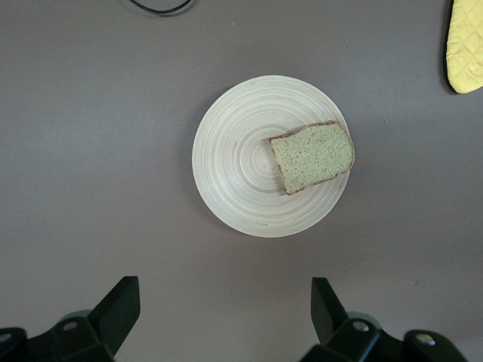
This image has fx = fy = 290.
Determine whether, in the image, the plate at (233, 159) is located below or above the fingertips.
Above.
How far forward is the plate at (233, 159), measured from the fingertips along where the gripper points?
Around 41.4cm.
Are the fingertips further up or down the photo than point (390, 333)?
Up.
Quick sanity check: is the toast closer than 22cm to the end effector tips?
No.
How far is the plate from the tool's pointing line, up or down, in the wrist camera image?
Up: 7.5cm.
